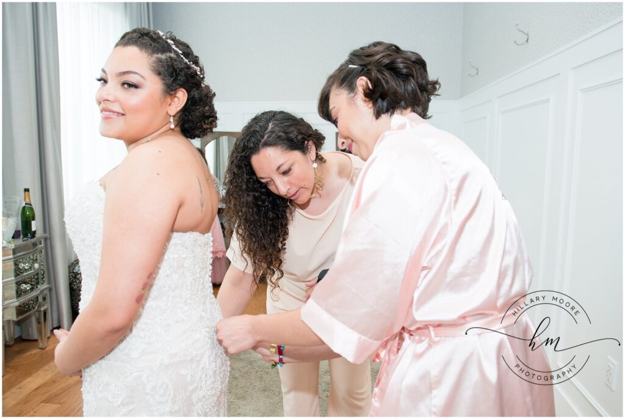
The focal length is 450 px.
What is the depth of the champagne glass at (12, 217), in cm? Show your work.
Edge pixels: (9, 197), (9, 242)
Actual size ~ 31.2 cm
Size in pixels = 242 - 197 = 45 px
Depth = focal length * actual size / size in pixels = 450 * 31.2 / 45 = 312.0 cm
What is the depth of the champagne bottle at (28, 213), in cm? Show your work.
Edge pixels: (26, 187), (29, 239)
Actual size ~ 35.5 cm
Size in pixels = sqrt((29 - 26)**2 + (239 - 187)**2) = 52 px
Depth = focal length * actual size / size in pixels = 450 * 35.5 / 52 = 307.2 cm
